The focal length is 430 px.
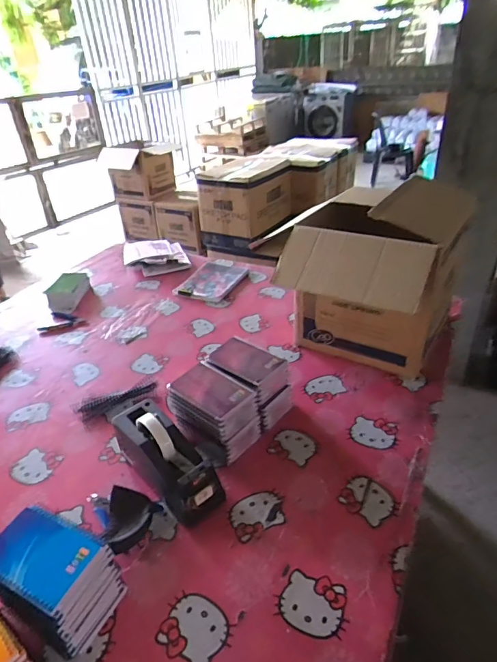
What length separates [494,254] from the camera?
7.813 ft

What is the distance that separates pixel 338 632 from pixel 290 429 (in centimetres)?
32.6

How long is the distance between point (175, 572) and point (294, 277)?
0.510 metres

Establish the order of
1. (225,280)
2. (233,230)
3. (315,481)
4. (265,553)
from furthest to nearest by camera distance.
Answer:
(233,230) > (225,280) > (315,481) > (265,553)

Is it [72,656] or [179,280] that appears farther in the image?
[179,280]

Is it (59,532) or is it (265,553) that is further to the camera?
(265,553)

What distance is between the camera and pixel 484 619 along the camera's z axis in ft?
4.322

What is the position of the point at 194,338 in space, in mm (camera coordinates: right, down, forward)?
(-132, 18, 1068)

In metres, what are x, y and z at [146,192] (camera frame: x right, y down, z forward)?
(-0.611, -0.832, 2.597)

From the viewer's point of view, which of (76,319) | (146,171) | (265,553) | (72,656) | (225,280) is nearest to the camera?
(72,656)

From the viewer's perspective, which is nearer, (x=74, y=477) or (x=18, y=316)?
(x=74, y=477)

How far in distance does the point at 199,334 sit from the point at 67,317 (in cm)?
37.8

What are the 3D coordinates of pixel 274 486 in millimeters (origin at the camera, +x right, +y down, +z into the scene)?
(42, 248, 693)

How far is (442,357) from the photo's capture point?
90.8cm

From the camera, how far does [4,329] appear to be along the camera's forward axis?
116.6 centimetres

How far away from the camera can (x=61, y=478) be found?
73.5cm

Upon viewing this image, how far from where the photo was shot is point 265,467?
72.7cm

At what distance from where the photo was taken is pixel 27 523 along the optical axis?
557 mm

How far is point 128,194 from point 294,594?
2524mm

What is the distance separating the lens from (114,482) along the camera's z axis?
0.720m

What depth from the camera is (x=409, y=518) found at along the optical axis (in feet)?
2.120

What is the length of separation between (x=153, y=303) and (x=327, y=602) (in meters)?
0.862

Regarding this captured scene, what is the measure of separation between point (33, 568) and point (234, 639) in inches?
9.97
